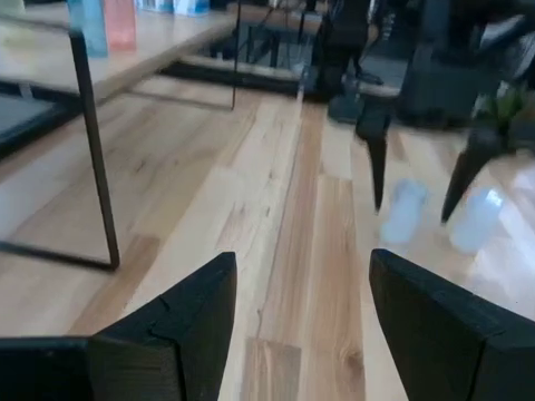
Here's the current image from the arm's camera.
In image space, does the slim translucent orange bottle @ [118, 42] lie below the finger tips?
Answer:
No.
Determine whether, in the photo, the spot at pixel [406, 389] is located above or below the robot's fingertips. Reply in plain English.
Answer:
In the photo, the spot at pixel [406, 389] is below the robot's fingertips.
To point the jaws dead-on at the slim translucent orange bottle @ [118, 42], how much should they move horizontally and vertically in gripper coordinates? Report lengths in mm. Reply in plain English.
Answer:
In the gripper's frame, pointing the fingers straight at the slim translucent orange bottle @ [118, 42] calls for a shift of 138 millimeters to the left and 80 millimeters up.
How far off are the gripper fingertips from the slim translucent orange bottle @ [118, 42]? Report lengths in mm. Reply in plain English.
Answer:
From the fingertips, the distance to the slim translucent orange bottle @ [118, 42] comes to 281 millimeters.
